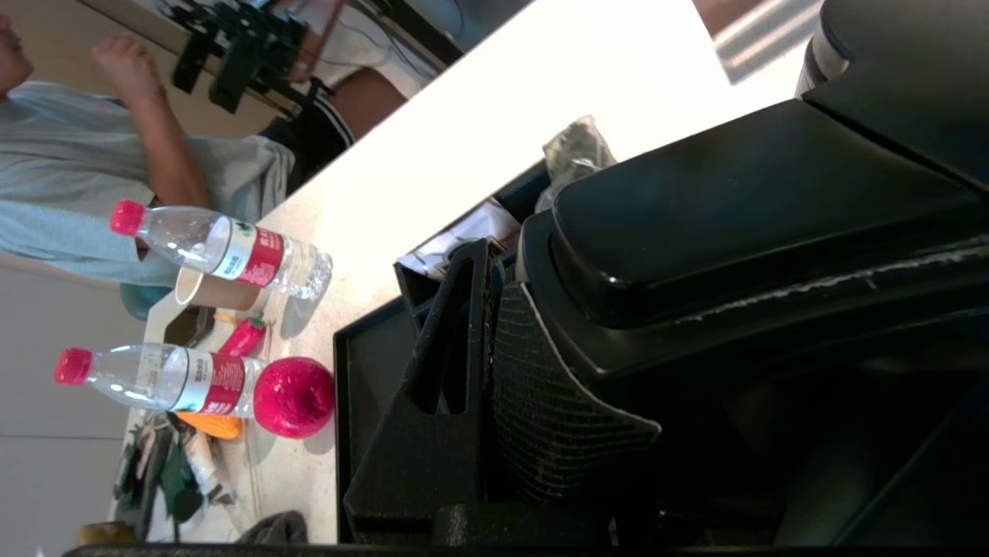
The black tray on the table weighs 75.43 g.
**Question:** Please check if the red apple near (294, 396)'s width goes beyond 6 cm. Write 1 for yes and 0 for no.
**Answer:** 1

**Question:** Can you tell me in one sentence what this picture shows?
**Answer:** A sideways view from a black robotic gripper shows a white table with plastic bottles, a round red object and other items, with a person in a grey shirt nearby.

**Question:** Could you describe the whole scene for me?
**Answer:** The camera looks sideways across a white table, with a large black gripper filling much of the right side. On the table are two clear plastic bottles with red caps, a round red fruit-like object, a cup, a black tray and assorted clutter. A person in a grey shirt and dark shorts is on the far side of the table.

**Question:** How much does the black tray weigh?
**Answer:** The black tray weighs 75.43 g.

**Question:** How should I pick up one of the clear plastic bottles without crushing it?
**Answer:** Grip it gently around the middle.

